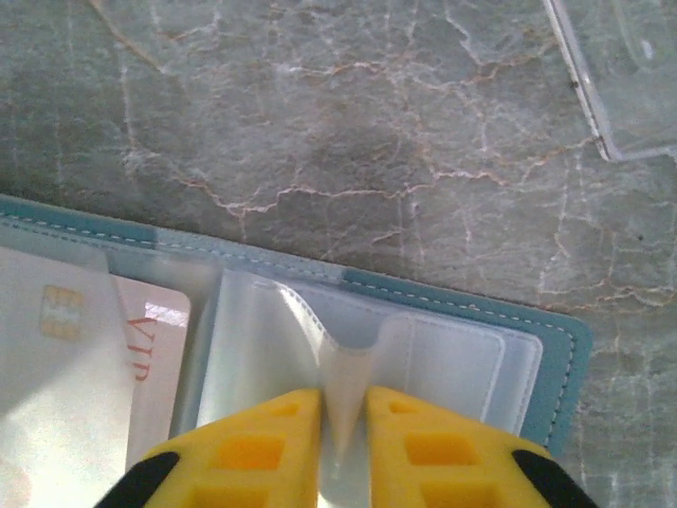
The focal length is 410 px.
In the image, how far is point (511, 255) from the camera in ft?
0.308

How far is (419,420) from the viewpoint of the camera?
0.074 m

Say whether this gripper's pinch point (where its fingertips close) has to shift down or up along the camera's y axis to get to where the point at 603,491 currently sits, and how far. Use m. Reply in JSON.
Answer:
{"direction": "down", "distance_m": 0.025}

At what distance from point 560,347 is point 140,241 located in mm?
100

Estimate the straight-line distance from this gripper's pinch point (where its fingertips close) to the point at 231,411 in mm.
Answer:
26

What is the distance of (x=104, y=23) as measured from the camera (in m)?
0.088

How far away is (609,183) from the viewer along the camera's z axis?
9.1 cm

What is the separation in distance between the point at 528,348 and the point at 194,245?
0.081m

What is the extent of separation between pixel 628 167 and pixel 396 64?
56 mm

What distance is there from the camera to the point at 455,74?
0.288 ft

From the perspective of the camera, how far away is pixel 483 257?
0.094 metres

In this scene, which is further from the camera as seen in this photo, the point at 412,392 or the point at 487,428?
the point at 412,392

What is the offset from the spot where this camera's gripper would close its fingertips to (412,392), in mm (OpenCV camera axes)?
(16, -2, 3)

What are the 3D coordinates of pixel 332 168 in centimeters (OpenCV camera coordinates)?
(-0.2, -1.8, 9.2)

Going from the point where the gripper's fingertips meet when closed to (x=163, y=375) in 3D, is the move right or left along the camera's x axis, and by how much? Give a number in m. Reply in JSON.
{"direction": "left", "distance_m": 0.040}

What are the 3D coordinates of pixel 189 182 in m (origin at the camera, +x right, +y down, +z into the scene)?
(-0.034, -0.015, 0.093)

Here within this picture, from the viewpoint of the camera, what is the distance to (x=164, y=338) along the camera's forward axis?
91 mm

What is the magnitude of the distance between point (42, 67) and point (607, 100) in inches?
4.83

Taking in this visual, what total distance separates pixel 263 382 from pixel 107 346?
0.035 meters

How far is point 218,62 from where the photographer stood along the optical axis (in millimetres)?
89

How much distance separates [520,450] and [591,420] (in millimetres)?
50

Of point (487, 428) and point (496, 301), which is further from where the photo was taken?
point (496, 301)

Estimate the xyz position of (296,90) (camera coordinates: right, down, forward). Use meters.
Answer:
(-0.010, -0.035, 0.089)

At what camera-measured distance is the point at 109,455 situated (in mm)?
93
